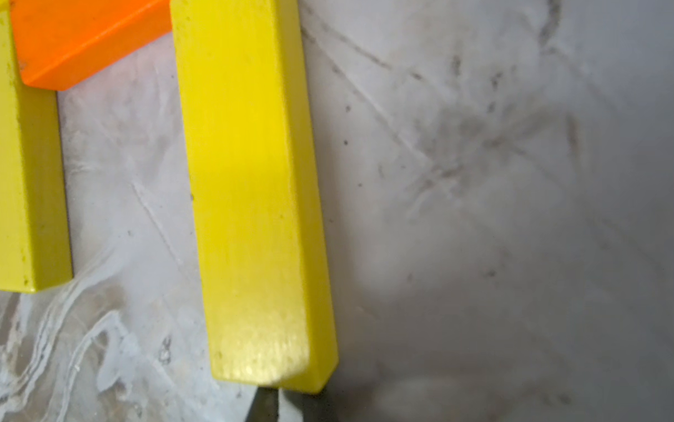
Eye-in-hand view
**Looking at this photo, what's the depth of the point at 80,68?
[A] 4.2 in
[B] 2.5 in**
[A] 4.2 in

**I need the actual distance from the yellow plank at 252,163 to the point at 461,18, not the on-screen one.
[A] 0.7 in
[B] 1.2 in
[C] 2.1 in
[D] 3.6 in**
[C] 2.1 in

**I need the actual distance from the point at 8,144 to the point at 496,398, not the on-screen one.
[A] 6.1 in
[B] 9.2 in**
[A] 6.1 in

